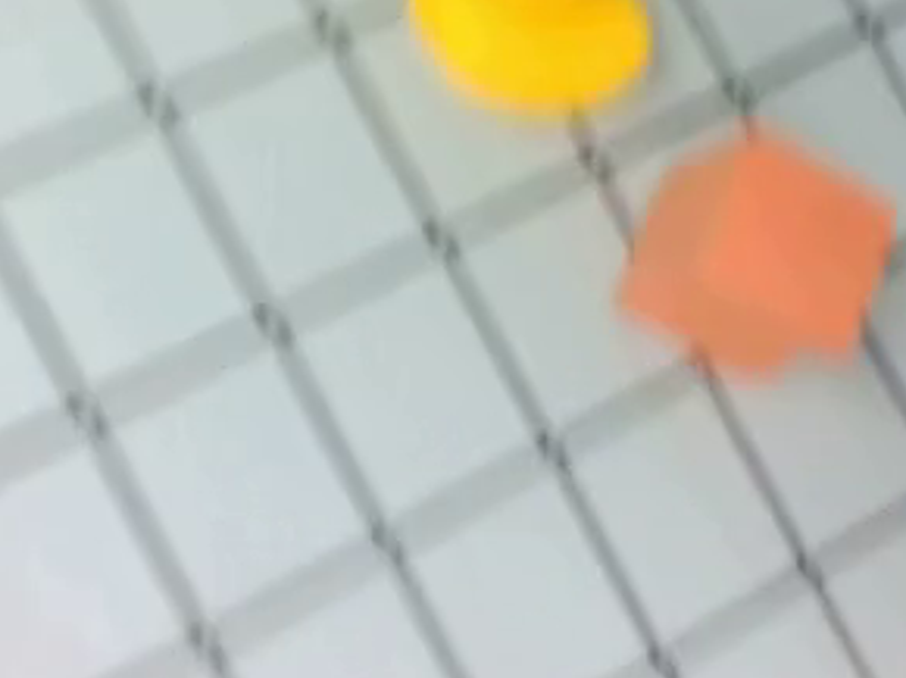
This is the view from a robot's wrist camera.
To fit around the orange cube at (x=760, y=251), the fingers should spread 5 centimetres.
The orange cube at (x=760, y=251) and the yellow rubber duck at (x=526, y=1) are 7 centimetres apart.
